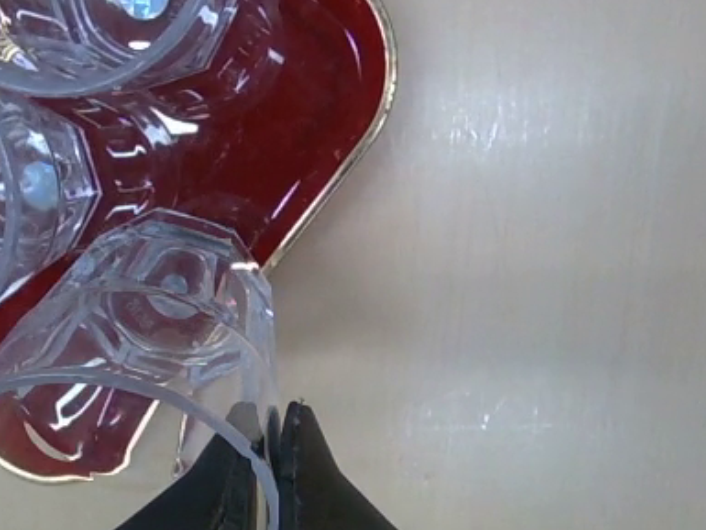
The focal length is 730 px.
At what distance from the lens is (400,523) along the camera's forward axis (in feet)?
0.731

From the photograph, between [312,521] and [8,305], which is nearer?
[312,521]

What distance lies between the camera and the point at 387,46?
0.186 m

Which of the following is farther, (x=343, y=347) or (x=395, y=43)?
(x=343, y=347)

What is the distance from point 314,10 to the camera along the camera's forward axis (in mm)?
195

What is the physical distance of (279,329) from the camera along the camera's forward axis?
0.213 metres

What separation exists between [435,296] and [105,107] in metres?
0.107

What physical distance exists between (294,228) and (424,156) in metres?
0.042

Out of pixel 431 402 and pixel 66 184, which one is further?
pixel 431 402

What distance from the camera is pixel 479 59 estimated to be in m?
0.203

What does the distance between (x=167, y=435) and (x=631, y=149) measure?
0.154m

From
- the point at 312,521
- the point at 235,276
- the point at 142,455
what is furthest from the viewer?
the point at 142,455

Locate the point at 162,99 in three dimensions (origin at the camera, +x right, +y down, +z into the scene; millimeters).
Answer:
(-53, -45, 201)

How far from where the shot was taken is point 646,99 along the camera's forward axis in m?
0.205

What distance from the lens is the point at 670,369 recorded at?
0.710ft

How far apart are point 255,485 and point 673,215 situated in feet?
0.516

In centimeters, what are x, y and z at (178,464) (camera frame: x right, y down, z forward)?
(-5.3, 6.1, 21.4)

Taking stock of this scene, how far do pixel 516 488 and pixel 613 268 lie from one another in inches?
2.84

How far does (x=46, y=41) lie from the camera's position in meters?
0.190

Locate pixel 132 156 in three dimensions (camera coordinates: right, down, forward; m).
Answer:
(-0.062, -0.030, 0.202)

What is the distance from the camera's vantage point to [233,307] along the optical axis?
174mm

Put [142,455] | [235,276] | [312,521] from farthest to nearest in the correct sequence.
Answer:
[142,455]
[235,276]
[312,521]

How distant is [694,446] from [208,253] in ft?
0.508
